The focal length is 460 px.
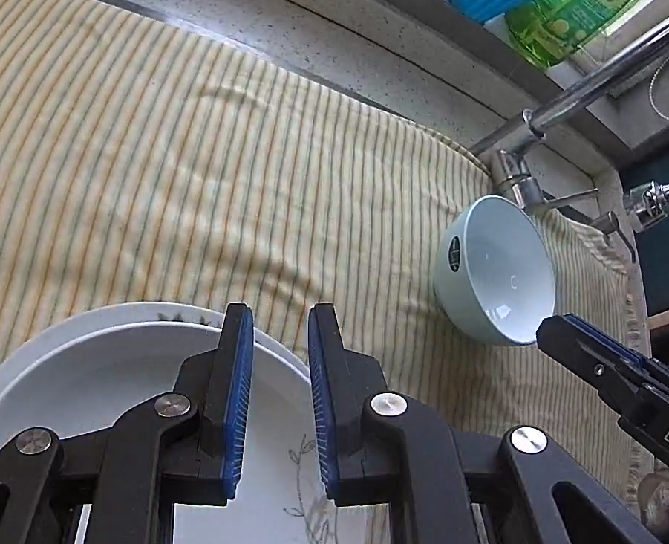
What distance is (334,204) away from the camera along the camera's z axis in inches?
12.17

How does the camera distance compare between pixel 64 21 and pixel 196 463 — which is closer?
pixel 196 463

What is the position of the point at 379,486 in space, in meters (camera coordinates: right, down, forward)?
(0.008, 0.037, 0.072)

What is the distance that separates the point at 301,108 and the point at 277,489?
0.26 metres

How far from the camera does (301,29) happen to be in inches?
15.90

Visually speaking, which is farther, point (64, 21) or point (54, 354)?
point (64, 21)

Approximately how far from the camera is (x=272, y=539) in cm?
20.2

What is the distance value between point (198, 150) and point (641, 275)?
64.2 cm

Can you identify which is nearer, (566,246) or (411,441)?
(411,441)

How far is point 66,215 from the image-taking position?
0.21 m

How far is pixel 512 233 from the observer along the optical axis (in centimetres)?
33.8

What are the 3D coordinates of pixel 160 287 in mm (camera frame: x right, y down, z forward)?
(-92, 10, 232)

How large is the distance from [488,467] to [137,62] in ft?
0.99

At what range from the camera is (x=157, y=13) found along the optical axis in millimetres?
315

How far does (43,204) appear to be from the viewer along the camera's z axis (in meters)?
0.20

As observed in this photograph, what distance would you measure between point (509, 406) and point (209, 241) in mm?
276

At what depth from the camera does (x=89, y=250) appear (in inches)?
8.44

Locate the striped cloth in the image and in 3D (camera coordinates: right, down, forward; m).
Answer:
[68, 151], at (-0.149, -0.064, 0.220)
